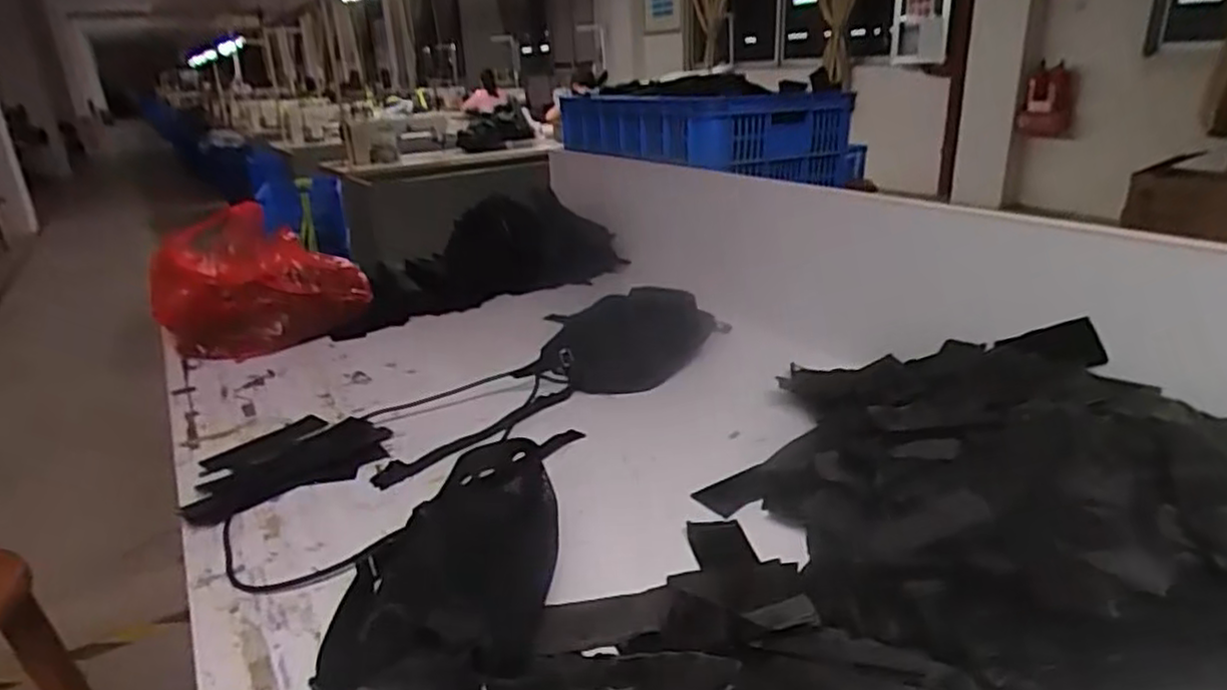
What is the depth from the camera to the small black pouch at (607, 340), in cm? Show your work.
Edges: (512, 376), (707, 311)
Real size across the line of sight ≈ 30.9 cm
Size in the image = √((707 − 512)² + (376 − 311)²) = 206 px
Focal length ≈ 720 px
Depth = focal length × real size / size in the image = 720 × 30.9 / 206 = 108.0 cm
